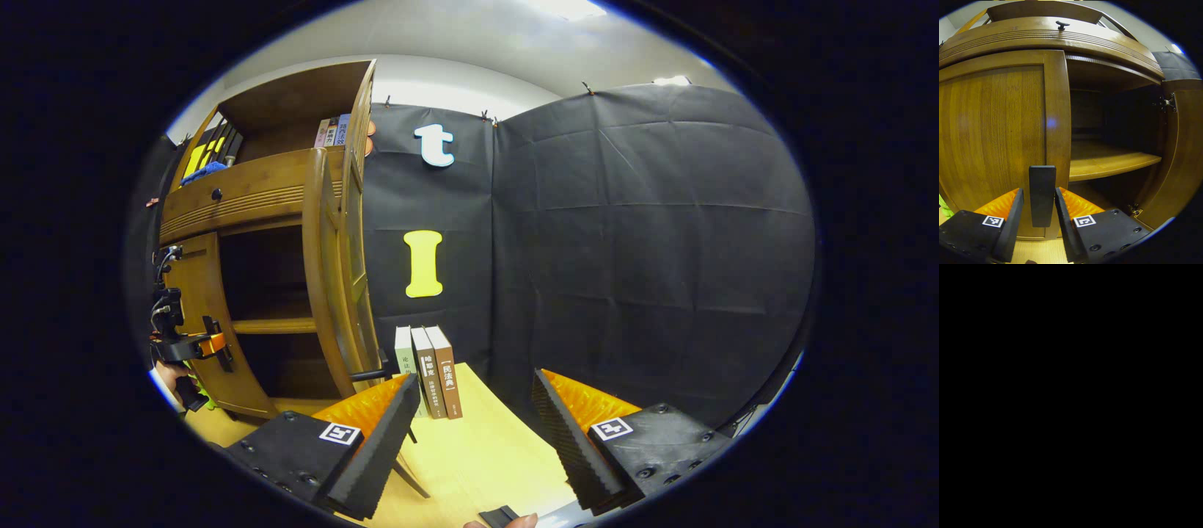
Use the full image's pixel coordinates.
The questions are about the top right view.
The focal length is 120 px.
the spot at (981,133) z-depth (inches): 5.0
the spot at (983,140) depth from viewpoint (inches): 5.1
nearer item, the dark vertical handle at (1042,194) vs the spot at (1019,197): spot at (1019,197)
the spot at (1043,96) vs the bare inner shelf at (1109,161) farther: bare inner shelf at (1109,161)
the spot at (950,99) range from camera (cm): 10.1
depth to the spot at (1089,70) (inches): 8.8
